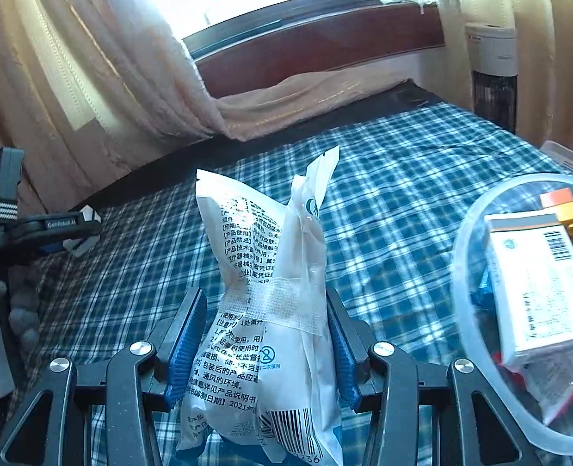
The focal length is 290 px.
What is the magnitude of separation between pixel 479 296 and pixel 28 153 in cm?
78.7

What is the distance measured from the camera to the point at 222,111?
44.2 centimetres

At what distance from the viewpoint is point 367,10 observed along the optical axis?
425mm

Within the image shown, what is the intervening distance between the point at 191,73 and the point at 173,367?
0.448m

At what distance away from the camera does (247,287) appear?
0.315 ft

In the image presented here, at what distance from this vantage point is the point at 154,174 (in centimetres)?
50.3

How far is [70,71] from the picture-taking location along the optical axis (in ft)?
1.119

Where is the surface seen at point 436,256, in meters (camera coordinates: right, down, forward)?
(0.119, 0.019, 0.203)

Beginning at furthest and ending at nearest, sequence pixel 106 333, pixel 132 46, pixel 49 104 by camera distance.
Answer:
pixel 49 104
pixel 132 46
pixel 106 333

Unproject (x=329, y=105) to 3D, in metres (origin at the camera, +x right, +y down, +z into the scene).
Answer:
(0.081, -0.224, 0.467)

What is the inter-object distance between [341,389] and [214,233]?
7.0cm

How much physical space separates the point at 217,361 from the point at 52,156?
642 millimetres

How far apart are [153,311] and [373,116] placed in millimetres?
405

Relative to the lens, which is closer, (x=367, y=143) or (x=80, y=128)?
(x=367, y=143)

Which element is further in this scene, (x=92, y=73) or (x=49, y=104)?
(x=49, y=104)

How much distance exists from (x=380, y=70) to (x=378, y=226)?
0.422 m

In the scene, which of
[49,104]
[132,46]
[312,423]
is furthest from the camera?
[49,104]

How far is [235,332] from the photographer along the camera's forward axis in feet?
0.292

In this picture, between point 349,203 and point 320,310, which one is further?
point 349,203

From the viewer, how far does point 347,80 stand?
476mm

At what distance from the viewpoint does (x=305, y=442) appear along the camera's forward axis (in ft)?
0.224

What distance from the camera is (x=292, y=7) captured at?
0.487 m

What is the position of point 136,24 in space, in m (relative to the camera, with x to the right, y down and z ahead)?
(-0.220, -0.315, 0.300)
